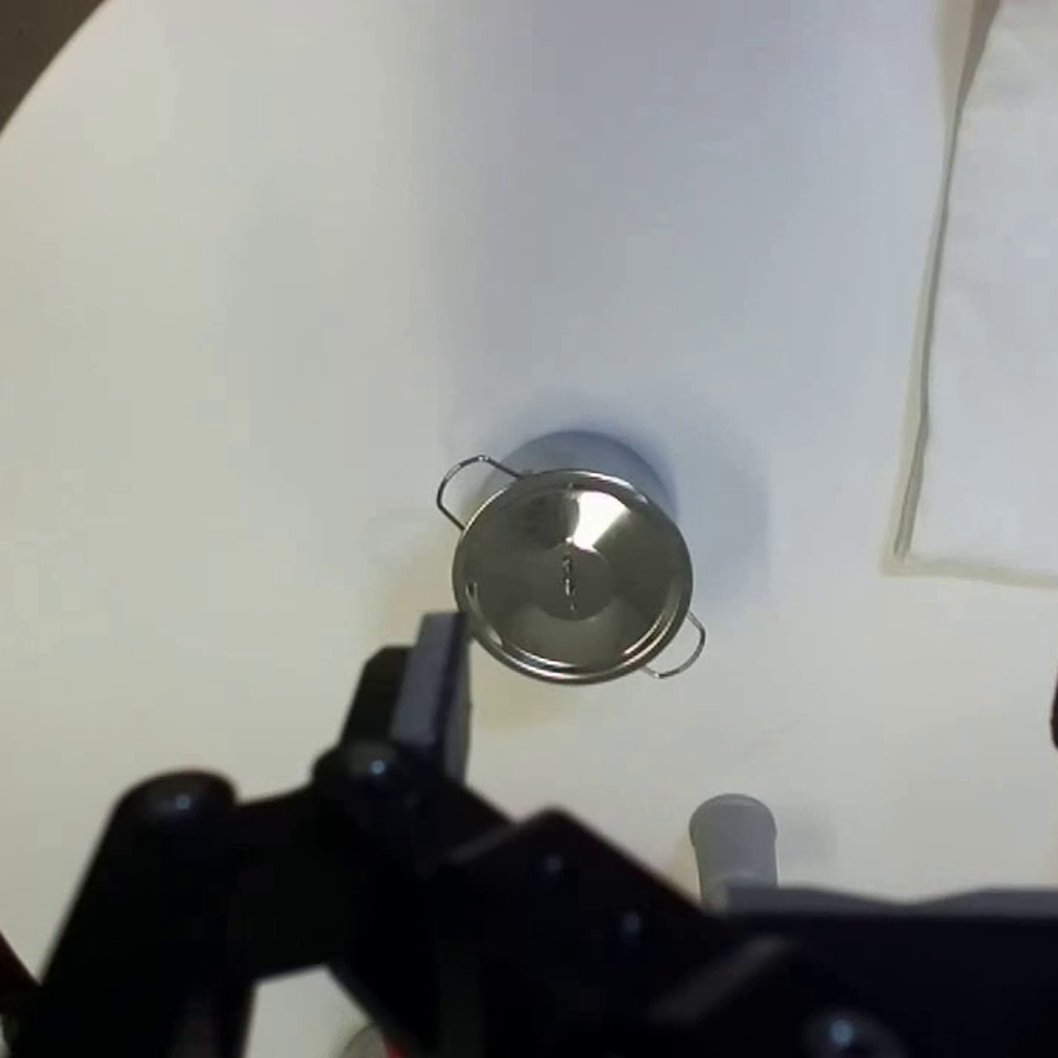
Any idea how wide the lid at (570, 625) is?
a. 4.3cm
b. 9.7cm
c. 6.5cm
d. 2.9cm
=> b
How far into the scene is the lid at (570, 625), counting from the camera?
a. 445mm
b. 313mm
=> a
